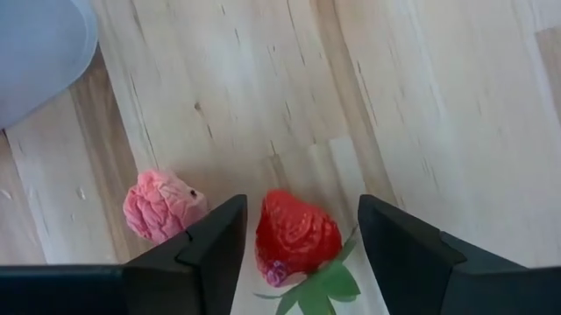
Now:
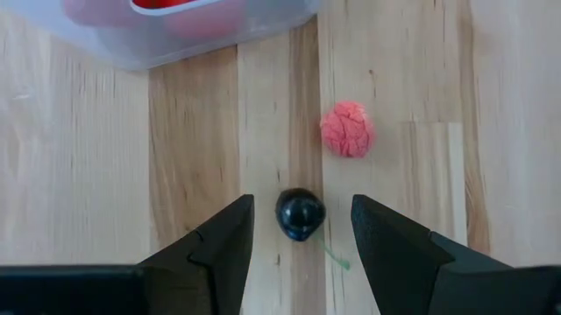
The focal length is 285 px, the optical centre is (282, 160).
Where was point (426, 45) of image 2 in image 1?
[270, 42]
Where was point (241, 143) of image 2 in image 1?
[47, 252]
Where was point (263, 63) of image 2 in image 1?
[46, 142]
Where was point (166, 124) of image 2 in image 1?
out of view
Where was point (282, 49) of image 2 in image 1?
[67, 115]
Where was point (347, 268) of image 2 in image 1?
out of view
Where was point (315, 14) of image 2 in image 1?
[96, 52]
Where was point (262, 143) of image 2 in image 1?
[74, 244]
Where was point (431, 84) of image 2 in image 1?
[290, 93]
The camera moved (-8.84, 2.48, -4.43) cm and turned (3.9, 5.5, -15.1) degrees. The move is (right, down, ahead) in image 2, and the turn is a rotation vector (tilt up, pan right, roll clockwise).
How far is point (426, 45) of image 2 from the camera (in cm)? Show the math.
Same point in image 1: (270, 42)
Lens distortion: small
Without the rotation = (270, 42) rotated by (-3.9, -5.5, 15.1) degrees = (271, 61)
Parallax in x = 271 - 426 = -155 px
Pixels from centre = 271 - 282 = -11 px
Depth = (focal length * move right - pixels from centre * move ahead) / parallax = (285 * (-8.84) - (-11) * (-4.43)) / (-155) = (-2519.4 - 48.73) / (-155) = -2568.13 / (-155) = 16.6 cm
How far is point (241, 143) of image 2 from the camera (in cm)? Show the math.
Same point in image 1: (47, 252)
Lens distortion: small
Without the rotation = (47, 252) rotated by (-3.9, -5.5, 15.1) degrees = (-29, 207)
Parallax in x = -29 - 241 = -270 px
Pixels from centre = -29 - 282 = -311 px
Depth = (focal length * move right - pixels from centre * move ahead) / parallax = (285 * (-8.84) - (-311) * (-4.43)) / (-270) = (-2519.4 - 1377.73) / (-270) = -3897.13 / (-270) = 14.4 cm
